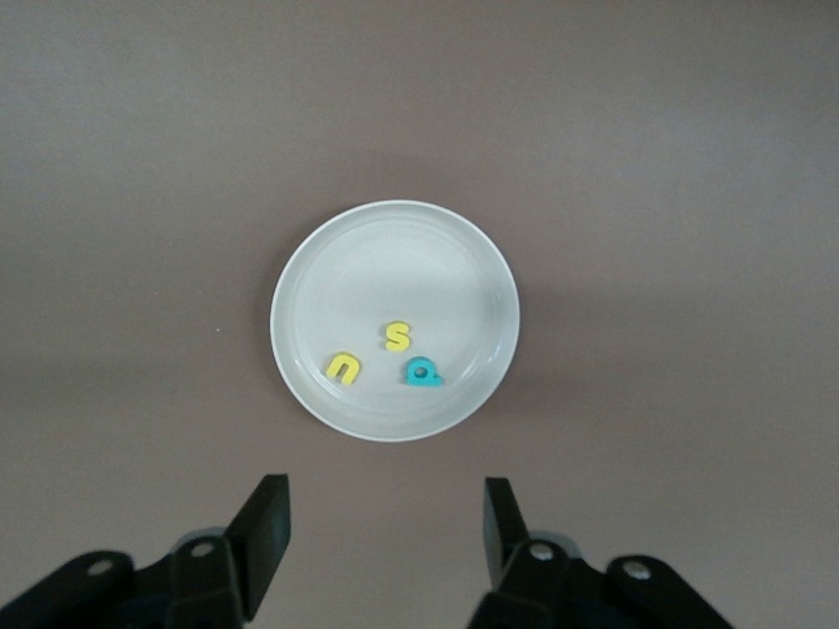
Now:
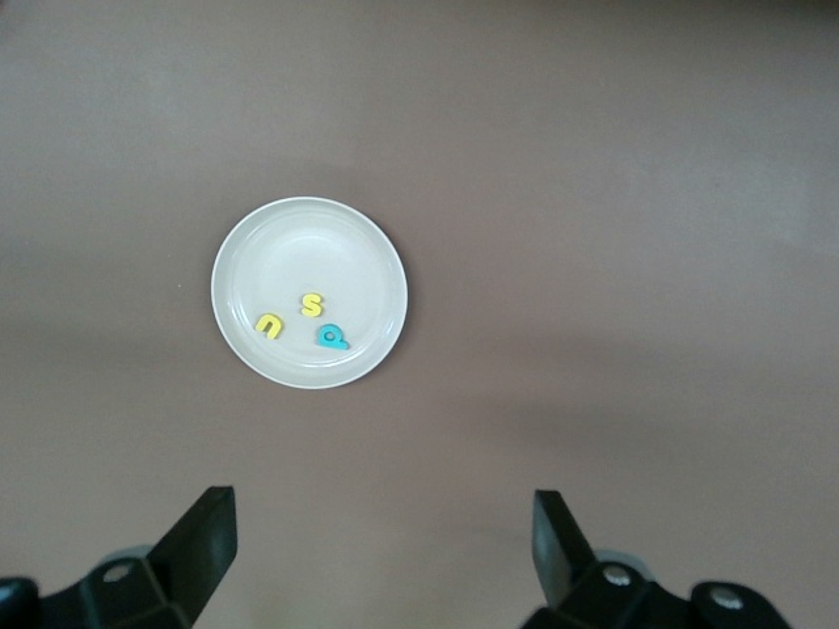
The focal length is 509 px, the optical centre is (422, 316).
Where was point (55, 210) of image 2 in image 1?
[31, 244]
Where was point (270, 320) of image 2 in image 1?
[345, 361]
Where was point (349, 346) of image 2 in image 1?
[444, 382]
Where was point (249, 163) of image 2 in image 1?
[304, 159]
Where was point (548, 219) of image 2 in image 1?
[668, 205]
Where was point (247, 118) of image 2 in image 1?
[298, 100]
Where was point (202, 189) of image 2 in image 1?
[242, 199]
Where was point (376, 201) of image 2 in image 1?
[470, 198]
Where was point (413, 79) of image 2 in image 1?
[511, 39]
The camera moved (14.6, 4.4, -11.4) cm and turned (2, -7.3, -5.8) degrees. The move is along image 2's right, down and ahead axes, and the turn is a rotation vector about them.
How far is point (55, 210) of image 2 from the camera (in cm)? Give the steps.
Match in image 1: (31, 244)
Lens distortion: small
With the camera's turn undone = (31, 244) rotated by (-2, 7.3, 5.8) degrees = (134, 235)
Shift in x = 134 - 55 = 79 px
Pixels from centre = 134 - 422 = -288 px
Depth = (focal length × move right - pixels from centre × move ahead) / shift = (509 × 14.6 - (-288) × (-11.4)) / 79 = (7431.4 - 3283.2) / 79 = 4148.2 / 79 = 52.5 cm
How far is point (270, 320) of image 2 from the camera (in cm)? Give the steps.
Match in image 1: (345, 361)
Lens distortion: small
With the camera's turn undone = (345, 361) rotated by (-2, 7.3, 5.8) degrees = (405, 374)
Shift in x = 405 - 270 = 135 px
Pixels from centre = 405 - 422 = -17 px
Depth = (focal length × move right - pixels from centre × move ahead) / shift = (509 × 14.6 - (-17) × (-11.4)) / 135 = (7431.4 - 193.8) / 135 = 7237.6 / 135 = 53.6 cm
